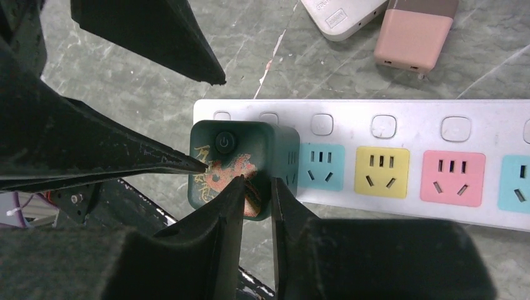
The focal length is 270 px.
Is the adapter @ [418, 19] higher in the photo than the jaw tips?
Yes.
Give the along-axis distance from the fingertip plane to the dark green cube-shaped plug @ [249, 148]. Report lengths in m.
About 0.016 metres, forward only.
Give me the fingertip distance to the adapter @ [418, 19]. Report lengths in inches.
That's about 5.8 inches.
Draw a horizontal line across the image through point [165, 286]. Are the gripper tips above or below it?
In the image, the gripper tips are above point [165, 286].
